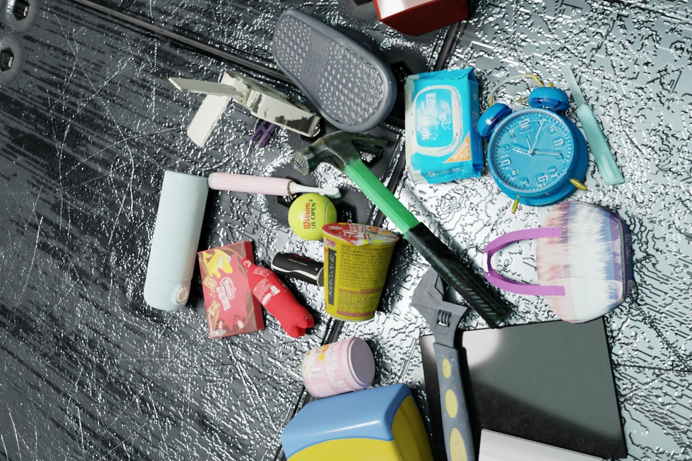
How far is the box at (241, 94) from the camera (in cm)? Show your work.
Edge pixels: (188, 128), (320, 117)
Physical size: about 17.6 cm
Size in pixels = sqrt((320 - 188)^2 + (128 - 117)^2) = 132 px
Focal length: about 610 px
Depth = focal length * physical size / size in pixels = 610 * 17.6 / 132 = 81.3 cm
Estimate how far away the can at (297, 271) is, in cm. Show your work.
Edge pixels: (272, 259), (323, 275)
Physical size: about 7.6 cm
Size in pixels = sqrt((323 - 272)^2 + (275 - 259)^2) = 53 px
Depth = focal length * physical size / size in pixels = 610 * 7.6 / 53 = 87.5 cm
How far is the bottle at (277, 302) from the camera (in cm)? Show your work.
Edge pixels: (241, 259), (305, 332)
Physical size: about 13.8 cm
Size in pixels = sqrt((305 - 241)^2 + (332 - 259)^2) = 97 px
Depth = focal length * physical size / size in pixels = 610 * 13.8 / 97 = 86.8 cm
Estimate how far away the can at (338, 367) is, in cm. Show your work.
Edge pixels: (301, 375), (374, 358)
Physical size: about 9.9 cm
Size in pixels = sqrt((374 - 301)^2 + (375 - 358)^2) = 75 px
Depth = focal length * physical size / size in pixels = 610 * 9.9 / 75 = 80.5 cm
